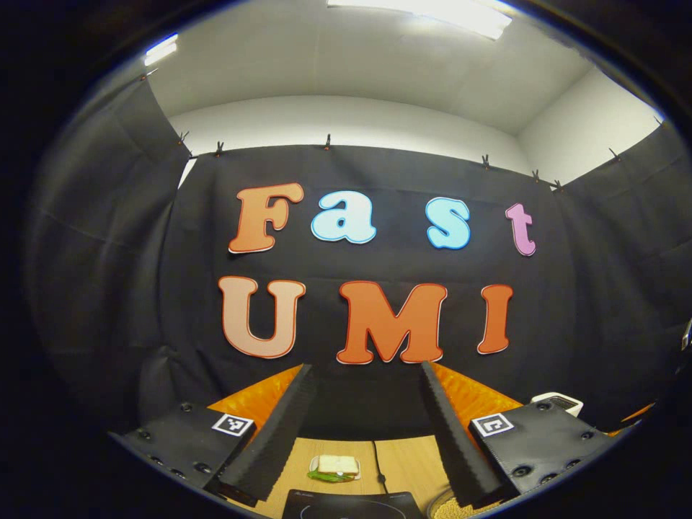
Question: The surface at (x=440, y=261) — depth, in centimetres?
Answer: 74

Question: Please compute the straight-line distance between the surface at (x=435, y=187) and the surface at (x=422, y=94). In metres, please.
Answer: 1.77

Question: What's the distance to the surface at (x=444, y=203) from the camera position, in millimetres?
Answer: 789

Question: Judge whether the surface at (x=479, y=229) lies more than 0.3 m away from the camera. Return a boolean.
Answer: true

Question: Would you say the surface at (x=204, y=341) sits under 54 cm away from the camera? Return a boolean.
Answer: false

